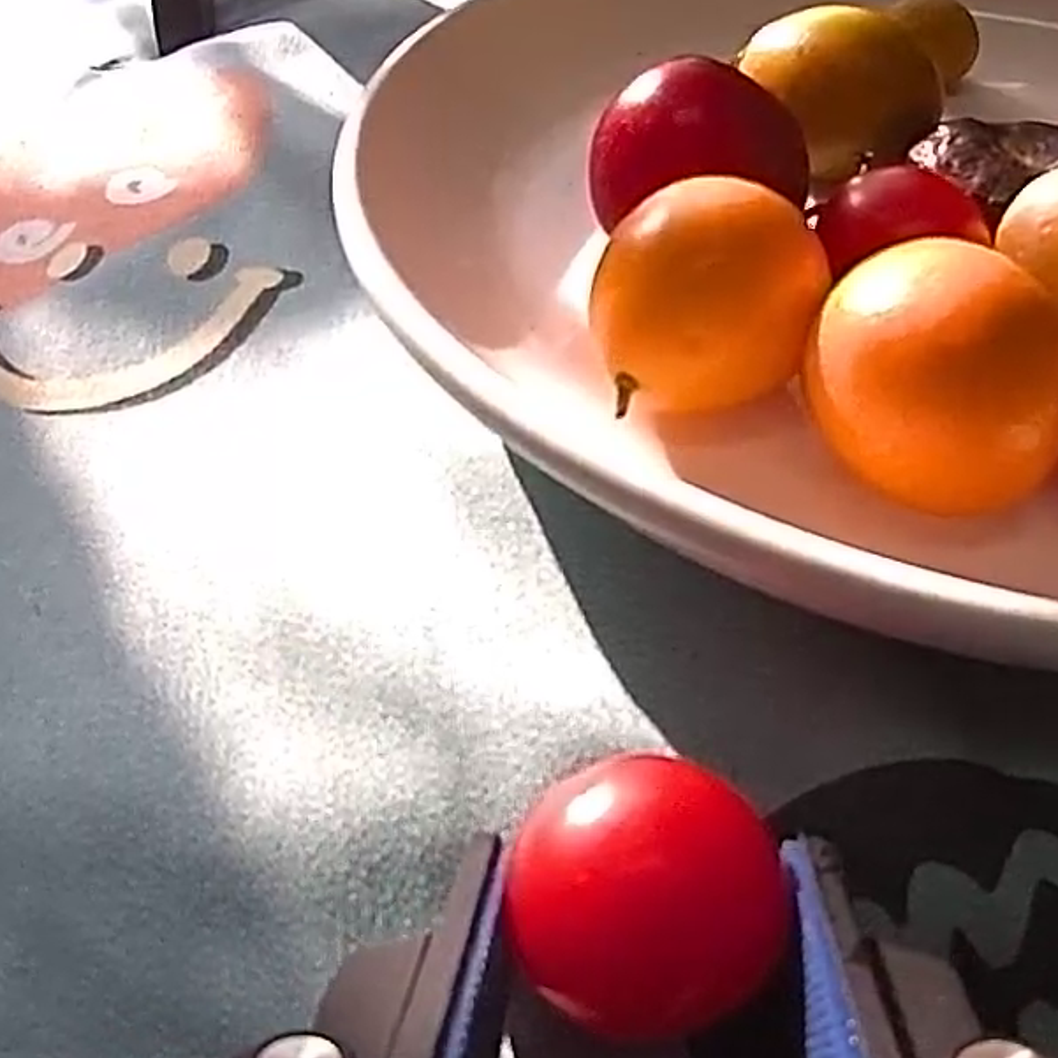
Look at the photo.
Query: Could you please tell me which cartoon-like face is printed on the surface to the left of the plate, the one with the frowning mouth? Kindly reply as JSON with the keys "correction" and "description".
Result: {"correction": "The mouth is not frowning; it curves upward in a smile.", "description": "A simple face with two oval eyes and a pale, curved smile."}
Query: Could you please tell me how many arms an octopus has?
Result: Eight
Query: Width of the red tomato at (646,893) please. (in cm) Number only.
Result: 2.9
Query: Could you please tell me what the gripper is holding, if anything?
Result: A shiny, round red object
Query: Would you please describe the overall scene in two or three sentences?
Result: Bright sunlight falls across a grey-green surface decorated with printed designs. A pale, shallow dish on the right holds several round, fruit-like items in orange, red and yellow, along with something dark and wrinkled. At the bottom, a gripper is in view near the dish.
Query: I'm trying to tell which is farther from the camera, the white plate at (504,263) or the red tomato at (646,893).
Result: white plate
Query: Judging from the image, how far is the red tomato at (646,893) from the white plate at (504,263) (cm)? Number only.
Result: 12.7
